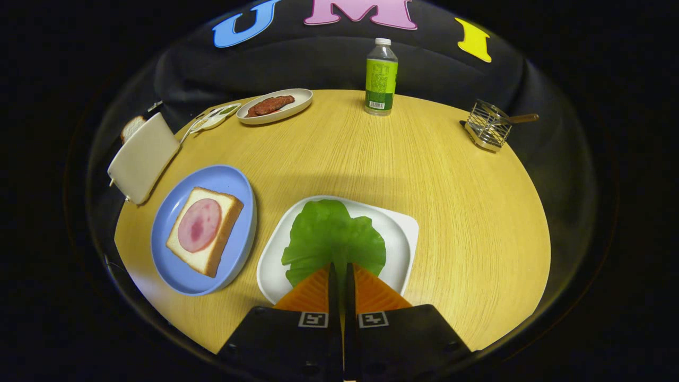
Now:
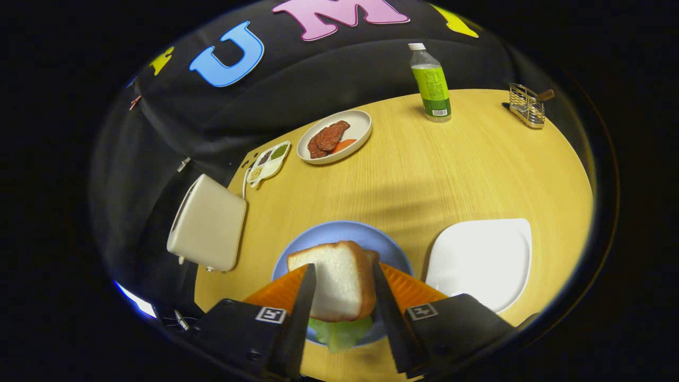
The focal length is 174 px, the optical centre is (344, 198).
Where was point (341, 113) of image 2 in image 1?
[294, 90]
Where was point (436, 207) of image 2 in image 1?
[316, 178]
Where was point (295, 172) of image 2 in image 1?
[227, 128]
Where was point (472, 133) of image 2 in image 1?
[401, 130]
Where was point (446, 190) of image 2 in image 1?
[335, 166]
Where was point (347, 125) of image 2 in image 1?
[292, 100]
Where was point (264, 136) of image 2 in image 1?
[228, 96]
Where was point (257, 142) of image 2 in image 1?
[219, 100]
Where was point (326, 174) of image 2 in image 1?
[247, 133]
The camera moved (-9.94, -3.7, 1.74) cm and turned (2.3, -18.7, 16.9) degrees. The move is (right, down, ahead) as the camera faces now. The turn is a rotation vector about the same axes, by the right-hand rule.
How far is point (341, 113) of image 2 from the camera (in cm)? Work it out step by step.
In image 1: (294, 90)
Lens distortion: too large to triangulate
Depth: about 44.4 cm
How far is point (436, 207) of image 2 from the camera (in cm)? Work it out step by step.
In image 1: (316, 178)
Lens distortion: too large to triangulate
Depth: about 22.1 cm
